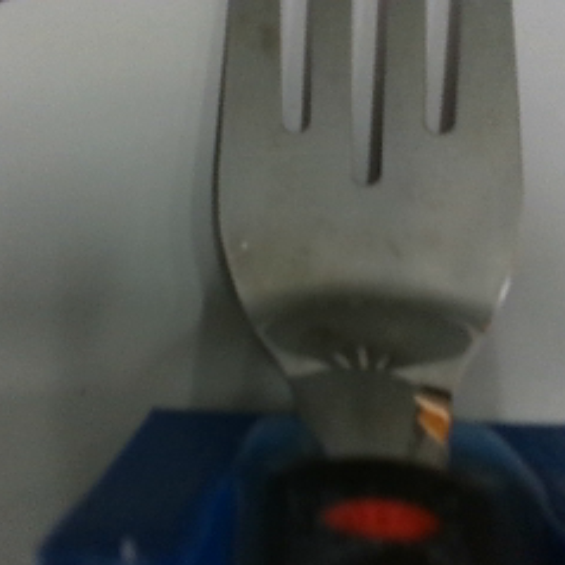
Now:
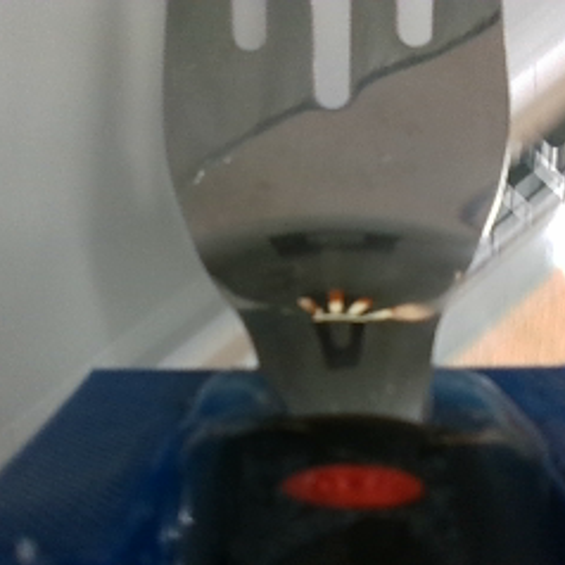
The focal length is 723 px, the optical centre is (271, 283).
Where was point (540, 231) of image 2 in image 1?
out of view
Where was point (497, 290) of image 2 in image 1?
out of view
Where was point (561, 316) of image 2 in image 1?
out of view
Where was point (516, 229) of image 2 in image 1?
out of view
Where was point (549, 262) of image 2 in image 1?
out of view
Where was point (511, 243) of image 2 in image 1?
out of view
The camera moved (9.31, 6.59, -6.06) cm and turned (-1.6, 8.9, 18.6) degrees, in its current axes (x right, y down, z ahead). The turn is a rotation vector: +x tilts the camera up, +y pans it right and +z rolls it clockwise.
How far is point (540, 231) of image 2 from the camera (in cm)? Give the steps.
In image 1: out of view, so can't triangulate
Estimated depth ≈ 33.5 cm
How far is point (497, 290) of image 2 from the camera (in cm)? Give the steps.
In image 1: out of view, so can't triangulate
Estimated depth ≈ 34.1 cm
